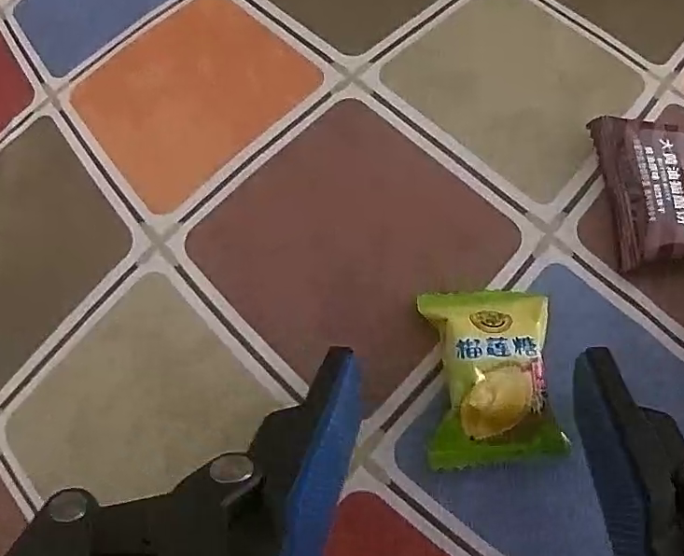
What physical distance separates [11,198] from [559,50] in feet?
0.60

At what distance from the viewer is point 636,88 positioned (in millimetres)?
159

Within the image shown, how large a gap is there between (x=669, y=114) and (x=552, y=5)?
5.8cm

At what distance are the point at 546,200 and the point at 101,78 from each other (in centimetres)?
14.9

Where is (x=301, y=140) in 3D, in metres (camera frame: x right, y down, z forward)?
(-0.012, -0.038, 0.159)

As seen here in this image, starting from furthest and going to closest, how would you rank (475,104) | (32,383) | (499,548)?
1. (475,104)
2. (32,383)
3. (499,548)

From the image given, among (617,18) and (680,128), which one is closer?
(680,128)

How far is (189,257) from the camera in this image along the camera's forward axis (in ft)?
0.49

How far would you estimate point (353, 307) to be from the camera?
0.14 m

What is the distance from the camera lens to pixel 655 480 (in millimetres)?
71

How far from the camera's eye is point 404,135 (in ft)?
0.52

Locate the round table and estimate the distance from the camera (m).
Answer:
(100,85), 0.174 m

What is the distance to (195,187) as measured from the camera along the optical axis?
0.16 meters

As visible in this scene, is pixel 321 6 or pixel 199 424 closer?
pixel 199 424

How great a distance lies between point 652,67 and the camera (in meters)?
0.16

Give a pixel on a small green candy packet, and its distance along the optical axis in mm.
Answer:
[491, 382], 116 mm

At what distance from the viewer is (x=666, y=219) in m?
0.13

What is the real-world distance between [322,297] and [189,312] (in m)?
0.04

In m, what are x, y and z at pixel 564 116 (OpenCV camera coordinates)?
(0.065, -0.048, 0.156)
